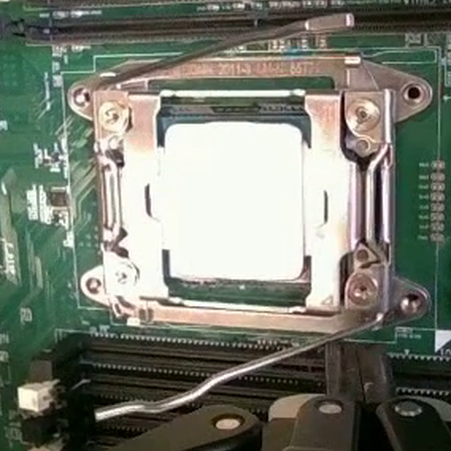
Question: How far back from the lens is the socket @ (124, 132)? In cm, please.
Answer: The socket @ (124, 132) sits about 17.3 cm away.

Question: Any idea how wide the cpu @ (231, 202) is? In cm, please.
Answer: Approximately 4.0 cm.

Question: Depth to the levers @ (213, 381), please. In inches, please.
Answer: Close to 7.1 in.

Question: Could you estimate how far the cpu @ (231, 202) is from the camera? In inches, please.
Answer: 6.6 in, roughly.

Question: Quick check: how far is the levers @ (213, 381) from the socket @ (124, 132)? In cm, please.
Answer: 7.5 cm or so.

